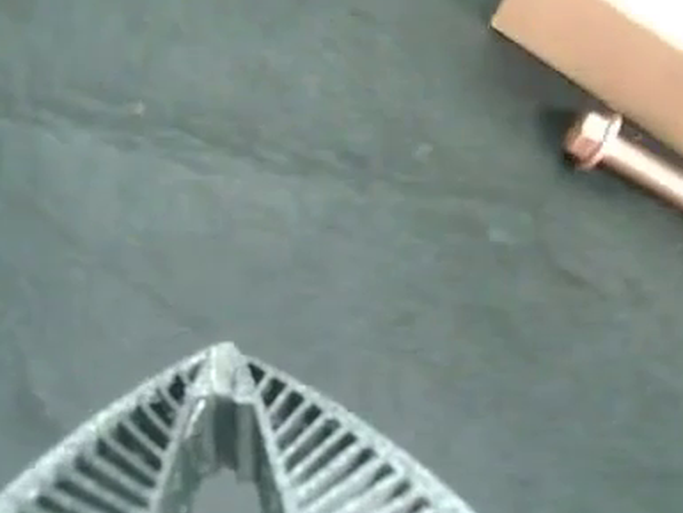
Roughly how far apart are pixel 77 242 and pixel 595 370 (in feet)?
0.503

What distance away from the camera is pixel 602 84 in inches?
10.44

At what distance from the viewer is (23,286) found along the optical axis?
0.709 ft

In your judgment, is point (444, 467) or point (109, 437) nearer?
point (109, 437)

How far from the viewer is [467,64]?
0.873 feet

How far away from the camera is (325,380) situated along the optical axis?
223 mm

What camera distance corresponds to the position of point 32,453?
20.3 centimetres

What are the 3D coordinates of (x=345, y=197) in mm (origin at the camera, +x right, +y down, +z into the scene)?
(1, -18, 242)

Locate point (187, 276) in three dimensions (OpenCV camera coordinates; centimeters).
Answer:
(-4.4, 0.6, 22.5)

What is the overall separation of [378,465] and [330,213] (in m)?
0.145

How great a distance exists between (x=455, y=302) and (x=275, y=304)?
2.09 inches

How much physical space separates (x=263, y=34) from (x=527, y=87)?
0.088 m

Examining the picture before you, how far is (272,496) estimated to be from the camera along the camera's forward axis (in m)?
0.102

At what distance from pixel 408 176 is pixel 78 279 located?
102 millimetres

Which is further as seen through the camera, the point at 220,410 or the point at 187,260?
the point at 187,260

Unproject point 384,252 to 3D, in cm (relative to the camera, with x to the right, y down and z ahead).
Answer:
(1.3, -0.1, 23.9)

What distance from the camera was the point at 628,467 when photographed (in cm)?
23.2

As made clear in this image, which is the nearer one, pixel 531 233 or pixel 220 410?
pixel 220 410

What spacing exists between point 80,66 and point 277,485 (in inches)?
7.10

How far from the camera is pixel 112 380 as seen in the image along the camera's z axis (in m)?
0.212

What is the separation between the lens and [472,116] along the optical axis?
0.260 m
